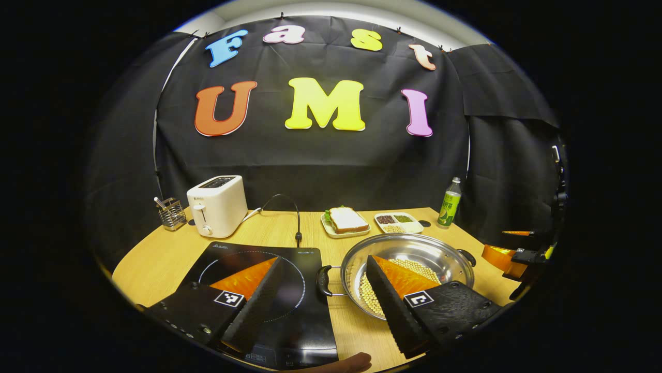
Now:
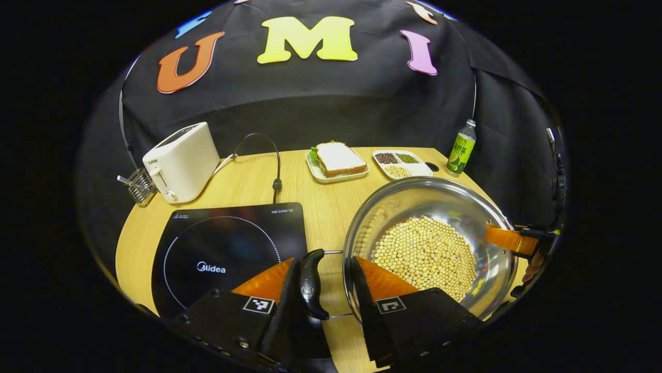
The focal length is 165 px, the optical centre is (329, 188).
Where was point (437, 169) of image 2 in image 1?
[429, 224]
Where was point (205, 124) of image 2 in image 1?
[240, 178]
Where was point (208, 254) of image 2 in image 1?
hidden
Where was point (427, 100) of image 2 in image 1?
[425, 161]
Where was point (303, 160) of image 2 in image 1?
[319, 220]
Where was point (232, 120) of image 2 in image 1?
[261, 179]
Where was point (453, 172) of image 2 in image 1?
[443, 225]
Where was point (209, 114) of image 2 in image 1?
[242, 168]
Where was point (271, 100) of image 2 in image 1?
[295, 166]
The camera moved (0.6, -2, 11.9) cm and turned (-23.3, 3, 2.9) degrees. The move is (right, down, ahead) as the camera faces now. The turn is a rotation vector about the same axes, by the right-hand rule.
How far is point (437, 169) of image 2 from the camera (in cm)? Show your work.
Match in image 1: (429, 224)
Lens distortion: too large to triangulate
Depth by eye ≈ 44.2 cm
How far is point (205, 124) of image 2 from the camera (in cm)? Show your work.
Match in image 1: (240, 178)
Lens distortion: too large to triangulate
Depth by eye ≈ 34.4 cm
